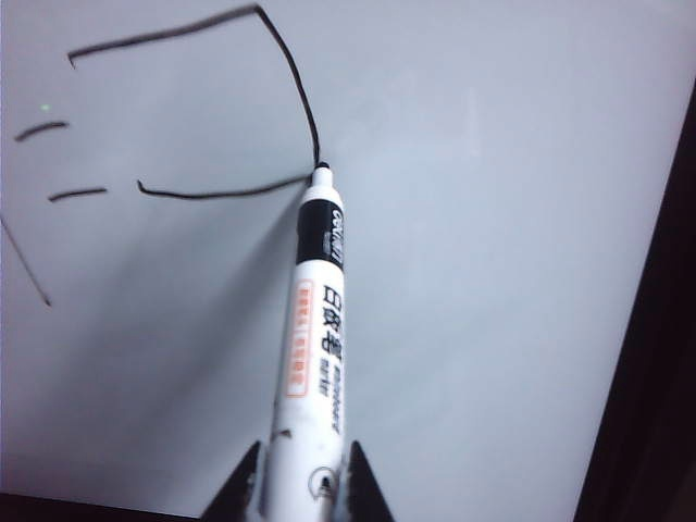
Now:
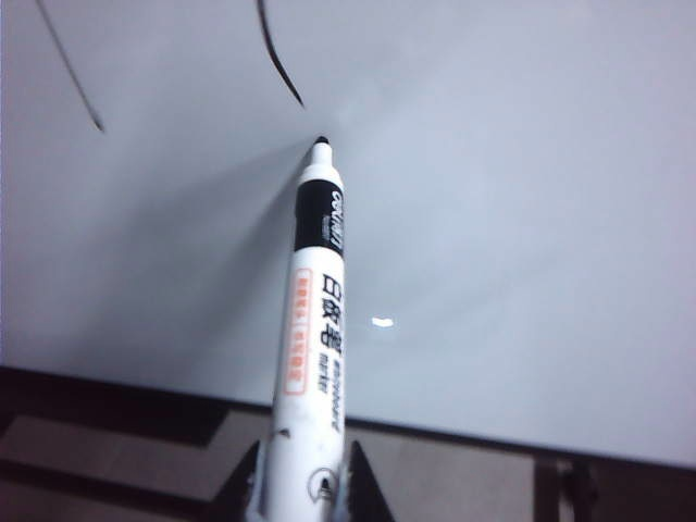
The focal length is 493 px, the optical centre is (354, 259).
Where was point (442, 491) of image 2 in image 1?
out of view
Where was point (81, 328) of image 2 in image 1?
[22, 450]
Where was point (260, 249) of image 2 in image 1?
[175, 389]
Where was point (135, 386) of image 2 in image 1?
[69, 501]
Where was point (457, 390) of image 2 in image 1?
hidden
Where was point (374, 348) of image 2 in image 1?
hidden
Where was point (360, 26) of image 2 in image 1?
[232, 258]
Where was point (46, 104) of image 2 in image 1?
[8, 289]
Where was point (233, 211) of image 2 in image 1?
[152, 362]
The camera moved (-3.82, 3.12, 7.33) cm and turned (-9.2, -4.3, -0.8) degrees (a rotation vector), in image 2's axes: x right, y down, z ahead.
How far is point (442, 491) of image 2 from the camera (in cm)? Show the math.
Match in image 1: out of view, so can't triangulate
Depth by eye ≈ 95.9 cm
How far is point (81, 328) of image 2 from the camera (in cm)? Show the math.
Match in image 1: (22, 450)
Lens distortion: small
Corrected for the turn = (22, 450) rotated by (9.2, 4.3, 0.8) degrees = (85, 353)
Disparity in y = 353 − 328 = 25 px
Pixels from centre = 353 − 259 = 94 px
Depth = (focal length × move down − pixels from centre × move ahead) / disparity = (493 × 3.12 − 94 × 7.33) / 25 = (1538.16 − 689.02) / 25 = 849.14 / 25 = 34.0 cm
